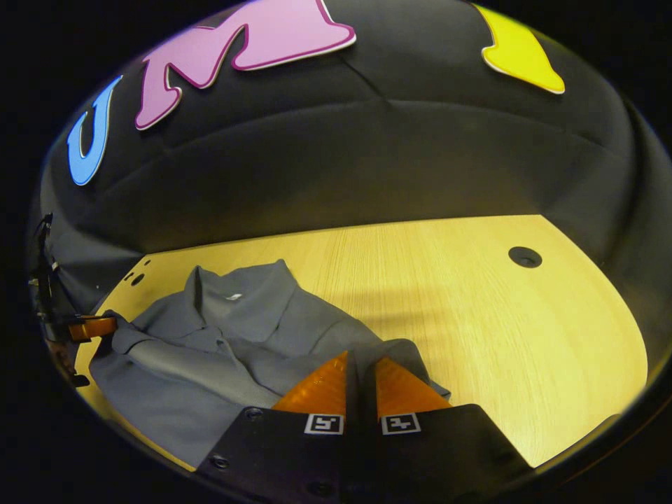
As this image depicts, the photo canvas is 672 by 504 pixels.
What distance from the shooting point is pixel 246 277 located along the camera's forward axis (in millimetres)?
311

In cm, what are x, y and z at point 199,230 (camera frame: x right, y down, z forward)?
(-29.3, -5.3, 41.9)

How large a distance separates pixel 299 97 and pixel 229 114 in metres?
0.098

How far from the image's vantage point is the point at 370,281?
0.268 metres

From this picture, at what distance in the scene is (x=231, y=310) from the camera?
267mm

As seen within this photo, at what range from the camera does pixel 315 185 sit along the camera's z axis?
1.056 ft

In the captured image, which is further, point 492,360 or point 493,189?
point 493,189

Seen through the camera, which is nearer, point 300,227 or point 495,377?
point 495,377

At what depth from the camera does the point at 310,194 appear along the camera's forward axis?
1.100 ft

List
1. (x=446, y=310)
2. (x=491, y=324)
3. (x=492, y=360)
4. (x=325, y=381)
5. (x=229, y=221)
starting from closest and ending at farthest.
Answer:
(x=325, y=381)
(x=492, y=360)
(x=491, y=324)
(x=446, y=310)
(x=229, y=221)

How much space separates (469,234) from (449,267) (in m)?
0.092

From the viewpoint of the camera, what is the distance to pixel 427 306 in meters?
0.214

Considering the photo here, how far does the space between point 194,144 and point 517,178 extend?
511 millimetres

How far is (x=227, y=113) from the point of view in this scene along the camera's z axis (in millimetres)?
220

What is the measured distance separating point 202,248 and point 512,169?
634 millimetres

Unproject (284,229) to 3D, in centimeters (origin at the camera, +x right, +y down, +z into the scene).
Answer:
(-9.4, -4.7, 40.3)

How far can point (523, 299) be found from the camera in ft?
0.583

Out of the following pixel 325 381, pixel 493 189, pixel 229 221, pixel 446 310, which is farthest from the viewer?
pixel 229 221

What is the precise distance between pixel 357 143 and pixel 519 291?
288 mm

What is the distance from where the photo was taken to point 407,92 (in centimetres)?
19.5

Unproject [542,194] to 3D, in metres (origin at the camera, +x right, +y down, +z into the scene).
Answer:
(0.372, -0.125, 0.269)

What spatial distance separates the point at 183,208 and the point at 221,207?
0.313 feet

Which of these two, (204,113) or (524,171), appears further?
(524,171)
